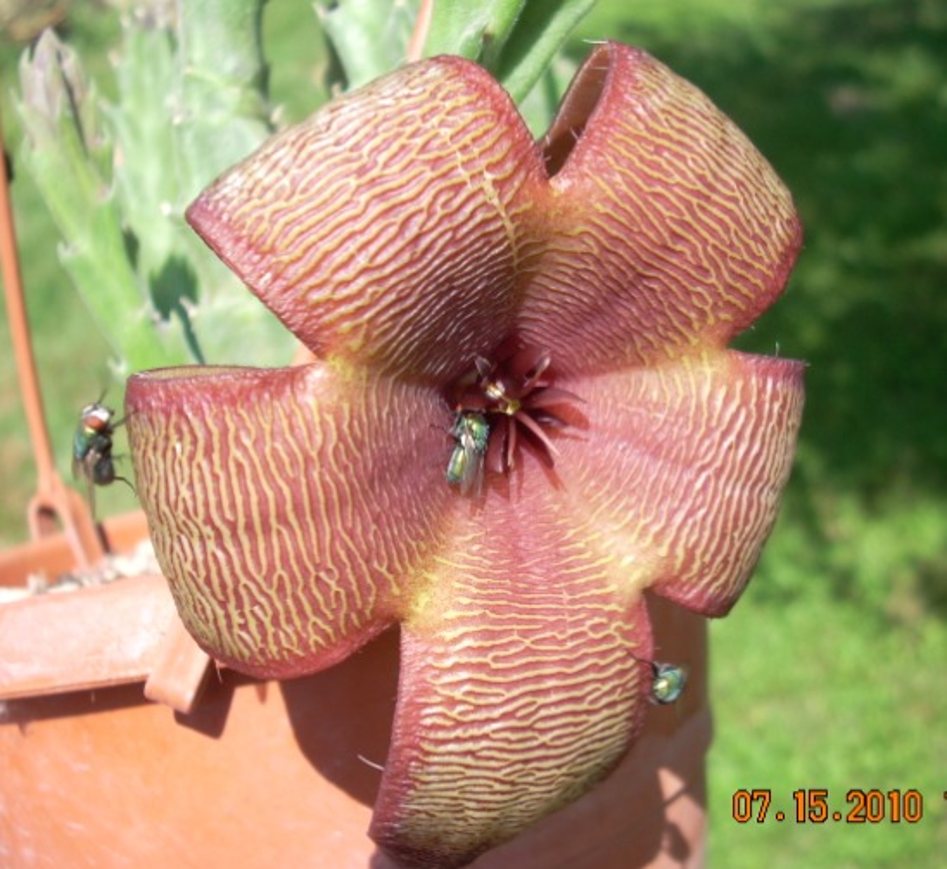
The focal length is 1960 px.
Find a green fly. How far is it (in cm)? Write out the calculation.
Position in the image: (95, 450)
Edge pixels: (94, 510), (95, 401)
Size in pixels = √((95 - 94)² + (510 - 401)²) = 109 px
Physical size ≈ 1.2 cm
Distance from the camera = focal length · physical size / size in pixels = 1960 · 1.2 / 109 = 21.6 cm
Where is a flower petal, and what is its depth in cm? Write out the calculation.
Position in the image: (386, 220)
Edge pixels: (251, 285), (534, 144)
Size in pixels = √((534 - 251)² + (285 - 144)²) = 316 px
Physical size ≈ 2.7 cm
Distance from the camera = focal length · physical size / size in pixels = 1960 · 2.7 / 316 = 16.7 cm
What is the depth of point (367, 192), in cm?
16.5
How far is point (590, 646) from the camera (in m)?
0.17
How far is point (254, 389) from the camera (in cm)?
16.4
